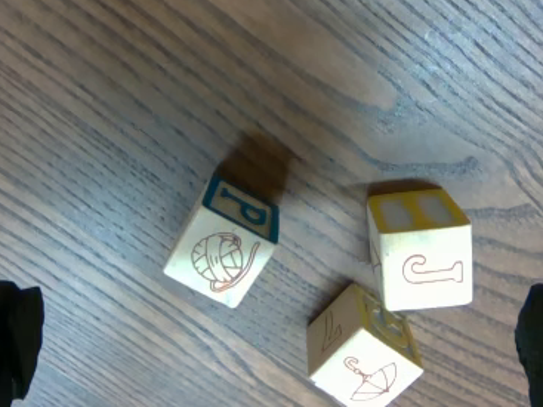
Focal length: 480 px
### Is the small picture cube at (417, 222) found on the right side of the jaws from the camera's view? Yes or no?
yes

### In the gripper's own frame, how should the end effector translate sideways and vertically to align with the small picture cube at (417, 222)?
2.1 inches right; 0.9 inches down

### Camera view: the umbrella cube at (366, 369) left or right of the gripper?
right

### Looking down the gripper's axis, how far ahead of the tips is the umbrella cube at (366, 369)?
2.0 inches

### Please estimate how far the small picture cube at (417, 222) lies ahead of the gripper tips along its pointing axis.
2.5 inches

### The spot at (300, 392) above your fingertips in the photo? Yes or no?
no

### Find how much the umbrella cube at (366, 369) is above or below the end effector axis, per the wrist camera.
3.1 inches down

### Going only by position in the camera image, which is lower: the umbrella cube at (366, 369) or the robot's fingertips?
the umbrella cube at (366, 369)

